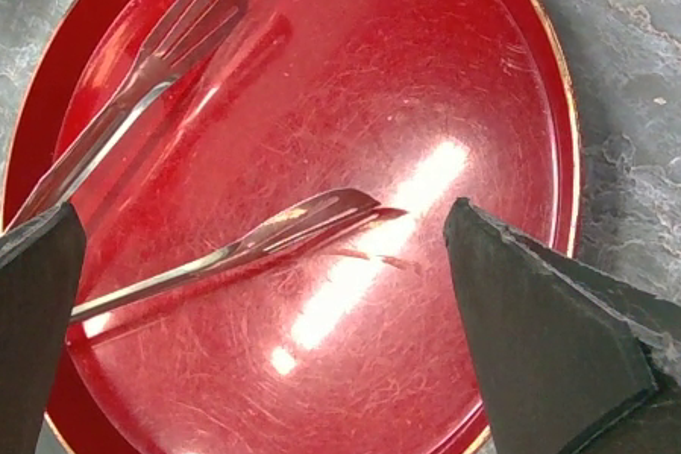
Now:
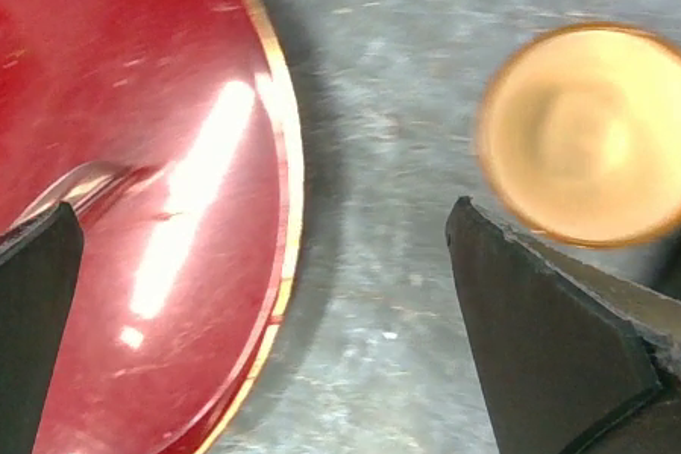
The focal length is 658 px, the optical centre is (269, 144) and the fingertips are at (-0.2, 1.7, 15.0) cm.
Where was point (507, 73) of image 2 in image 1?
out of view
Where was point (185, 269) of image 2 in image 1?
[403, 324]
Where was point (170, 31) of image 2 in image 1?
[454, 78]
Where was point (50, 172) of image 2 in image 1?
[295, 186]
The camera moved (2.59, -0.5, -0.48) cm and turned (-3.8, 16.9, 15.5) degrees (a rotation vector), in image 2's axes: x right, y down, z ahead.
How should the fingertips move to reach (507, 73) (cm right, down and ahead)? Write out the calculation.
In image 1: out of view, so can't triangulate
Estimated depth ~ 19.3 cm
Right of the camera = (x - centre x) * depth / focal length = (507 - 269) * 19.3 / 658 = 7.0 cm
Down from the camera = (y - centre y) * depth / focal length = (73 - 144) * 19.3 / 658 = -2.1 cm
From the fingertips = (right, down, depth) - fingertips = (7.0, -2.1, 19.3) - (-0.2, 1.7, 15.0) = (7.2, -3.8, 4.3) cm
Between the fingers? no
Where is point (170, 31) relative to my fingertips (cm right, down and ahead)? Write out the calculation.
In image 1: (454, 78)
Lens distortion: small
Corrected for the turn = (454, 78) rotated by (3.8, -16.9, -15.5) degrees = (229, 16)
Shift in x = 229 - 170 = 59 px
Pixels from centre = 229 - 269 = -40 px
Depth = (focal length * move right - pixels from centre * move ahead) / shift = (658 * 2.59 - (-40) * (-0.48)) / 59 = (1704.22 - 19.2) / 59 = 1685.02 / 59 = 28.6 cm
Right of the camera = (x - centre x) * depth / focal length = (170 - 269) * 28.6 / 658 = -4.3 cm
Down from the camera = (y - centre y) * depth / focal length = (31 - 144) * 28.6 / 658 = -4.9 cm
From the fingertips = (right, down, depth) - fingertips = (-4.3, -4.9, 28.6) - (-0.2, 1.7, 15.0) = (-4.1, -6.6, 13.6) cm
Between the fingers? no
